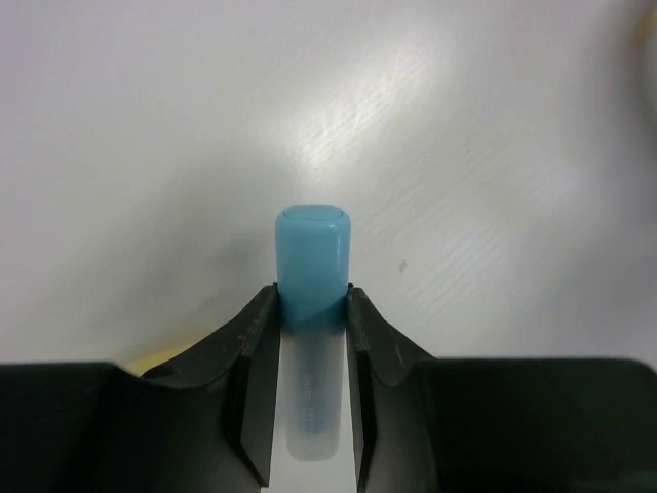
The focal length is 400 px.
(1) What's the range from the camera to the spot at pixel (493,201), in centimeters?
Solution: 23.7 cm.
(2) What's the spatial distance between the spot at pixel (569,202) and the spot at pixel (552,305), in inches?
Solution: 2.6 in.
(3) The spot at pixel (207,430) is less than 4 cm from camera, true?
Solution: No.
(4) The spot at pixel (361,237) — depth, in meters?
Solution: 0.226 m.
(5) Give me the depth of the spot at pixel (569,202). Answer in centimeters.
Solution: 24.5 cm.
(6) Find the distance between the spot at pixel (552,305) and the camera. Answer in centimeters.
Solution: 25.2 cm.
